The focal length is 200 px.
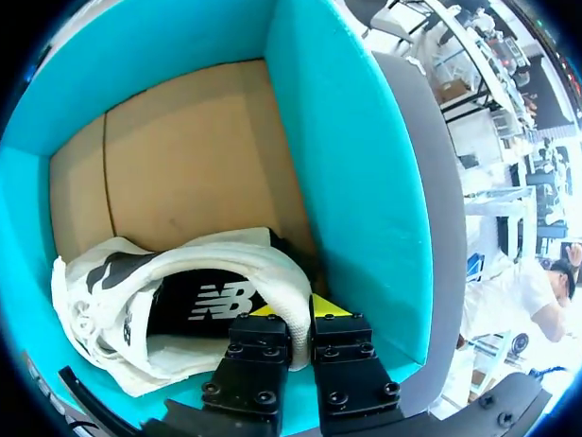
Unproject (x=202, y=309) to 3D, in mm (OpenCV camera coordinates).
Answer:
(-70, 71, 134)

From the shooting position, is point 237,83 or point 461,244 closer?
point 237,83

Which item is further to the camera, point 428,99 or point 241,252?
point 428,99

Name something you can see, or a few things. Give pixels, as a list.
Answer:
- white shoe [127, 290]

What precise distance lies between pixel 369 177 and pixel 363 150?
14mm

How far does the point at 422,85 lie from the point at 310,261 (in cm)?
37.5

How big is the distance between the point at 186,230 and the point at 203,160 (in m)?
0.068

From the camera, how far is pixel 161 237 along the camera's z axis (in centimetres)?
16.5

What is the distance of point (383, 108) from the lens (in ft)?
0.218

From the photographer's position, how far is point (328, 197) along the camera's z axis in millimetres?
144

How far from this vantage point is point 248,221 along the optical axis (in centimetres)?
18.5

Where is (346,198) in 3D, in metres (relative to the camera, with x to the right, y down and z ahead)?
(0.034, -0.013, 0.120)

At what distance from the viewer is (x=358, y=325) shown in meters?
0.073

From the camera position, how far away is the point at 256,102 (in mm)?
181

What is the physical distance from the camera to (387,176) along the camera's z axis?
7.8 cm

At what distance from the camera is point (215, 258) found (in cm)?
9.0

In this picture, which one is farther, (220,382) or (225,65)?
(225,65)

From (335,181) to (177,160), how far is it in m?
0.150
